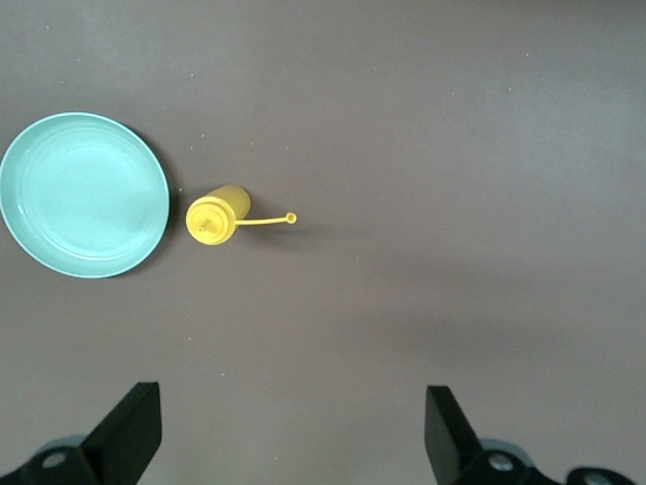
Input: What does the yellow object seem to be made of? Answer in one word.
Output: Plastic
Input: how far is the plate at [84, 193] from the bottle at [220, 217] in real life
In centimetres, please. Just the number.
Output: 23.6
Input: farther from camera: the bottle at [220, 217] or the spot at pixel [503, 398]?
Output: spot at pixel [503, 398]
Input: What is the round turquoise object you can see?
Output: A plate
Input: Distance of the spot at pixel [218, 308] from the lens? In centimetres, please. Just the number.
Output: 60.0
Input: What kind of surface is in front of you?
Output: A plain, grey flat surface
